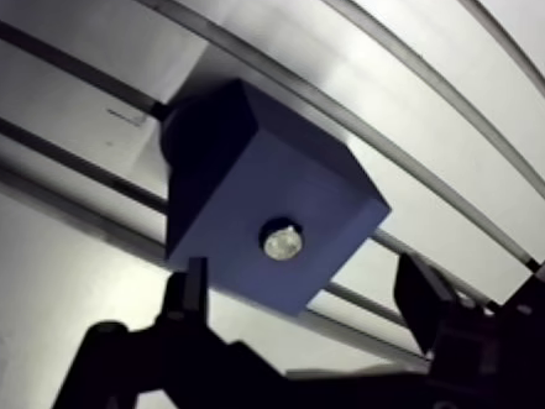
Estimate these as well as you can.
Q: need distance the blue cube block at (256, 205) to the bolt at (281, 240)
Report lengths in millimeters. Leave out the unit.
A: 20
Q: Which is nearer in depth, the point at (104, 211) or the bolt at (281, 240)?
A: bolt at (281, 240)
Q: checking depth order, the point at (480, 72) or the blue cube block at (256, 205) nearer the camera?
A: blue cube block at (256, 205)
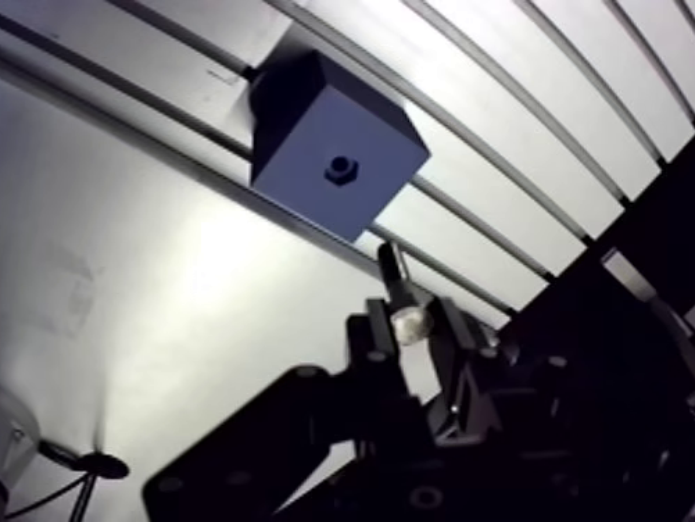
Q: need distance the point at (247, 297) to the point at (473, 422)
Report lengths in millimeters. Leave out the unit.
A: 310
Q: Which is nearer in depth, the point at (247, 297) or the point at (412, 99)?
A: point at (412, 99)
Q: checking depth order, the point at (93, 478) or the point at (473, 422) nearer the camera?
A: point at (473, 422)
